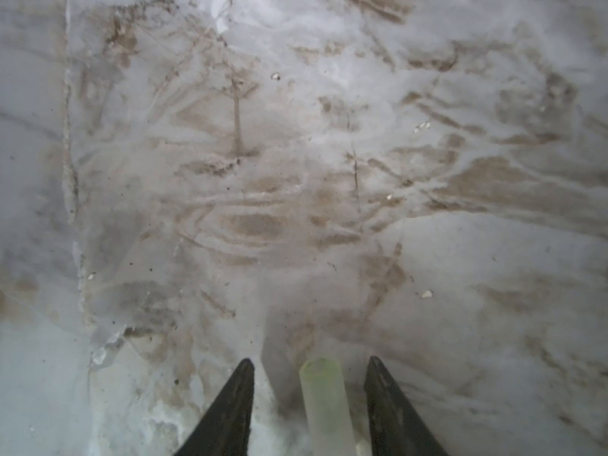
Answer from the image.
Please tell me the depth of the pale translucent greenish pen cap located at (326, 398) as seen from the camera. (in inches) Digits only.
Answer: 4
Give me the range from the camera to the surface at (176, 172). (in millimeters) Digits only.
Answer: 120
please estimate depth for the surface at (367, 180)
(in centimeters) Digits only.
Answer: 10
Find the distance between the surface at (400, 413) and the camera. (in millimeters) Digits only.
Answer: 67
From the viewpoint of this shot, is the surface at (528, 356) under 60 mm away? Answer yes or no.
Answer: no
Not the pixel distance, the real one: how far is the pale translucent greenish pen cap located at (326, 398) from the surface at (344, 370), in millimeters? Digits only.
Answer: 12
